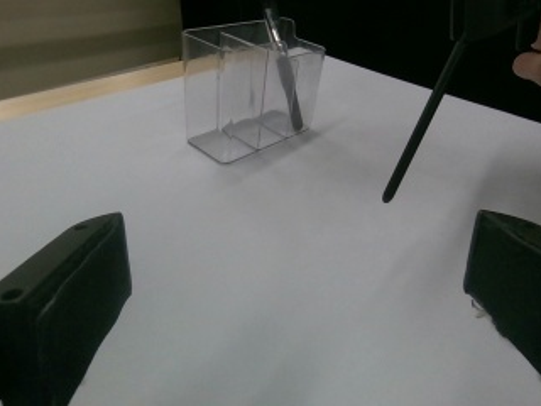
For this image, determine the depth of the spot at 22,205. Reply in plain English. Relative to the camera, the spot at 22,205 sits at a depth of 258 millimetres.
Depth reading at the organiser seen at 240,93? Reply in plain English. In this image, the depth of the organiser seen at 240,93 is roughly 295 millimetres.
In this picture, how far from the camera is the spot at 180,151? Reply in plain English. The depth at the spot at 180,151 is 337 millimetres.
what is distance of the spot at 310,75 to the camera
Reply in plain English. The photo places the spot at 310,75 at a depth of 348 millimetres.
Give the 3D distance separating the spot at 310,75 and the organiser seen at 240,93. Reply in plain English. The vector from the spot at 310,75 to the organiser seen at 240,93 has a length of 87 millimetres.
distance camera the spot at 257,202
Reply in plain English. Along the camera's viewing axis, the spot at 257,202 is 291 millimetres out.
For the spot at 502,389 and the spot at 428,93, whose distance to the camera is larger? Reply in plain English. Comparing how far the spot at 502,389 and the spot at 428,93 are from the camera, the farther is the spot at 428,93.
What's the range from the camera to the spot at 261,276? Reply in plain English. Relative to the camera, the spot at 261,276 sits at a depth of 232 millimetres.
